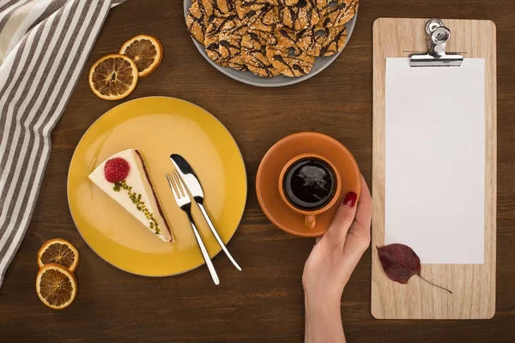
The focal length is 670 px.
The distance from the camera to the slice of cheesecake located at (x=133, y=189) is 0.957 meters.
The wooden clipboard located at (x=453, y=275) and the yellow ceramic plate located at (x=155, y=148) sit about 0.471 meters from each other.
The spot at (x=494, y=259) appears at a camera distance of 0.969 meters.
